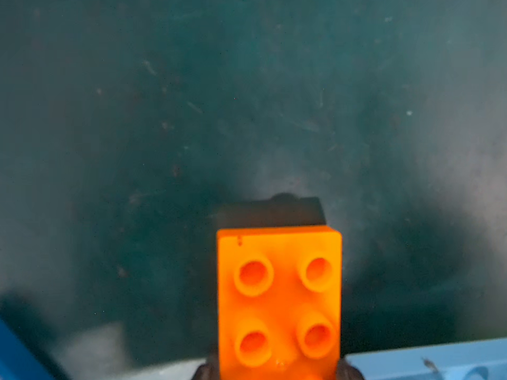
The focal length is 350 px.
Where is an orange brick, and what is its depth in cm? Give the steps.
Position in the image: (279, 266)
Endpoints: (219, 364), (336, 362)
Size in the image = √((336 − 219)² + (364 − 362)²) = 117 px
Real size ≈ 3.0 cm
Distance from the camera = focal length × real size ÷ size in the image = 350 × 3.0 ÷ 117 = 9.0 cm
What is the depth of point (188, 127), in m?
0.084
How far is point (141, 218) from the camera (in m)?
0.087
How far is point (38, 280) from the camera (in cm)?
8.5
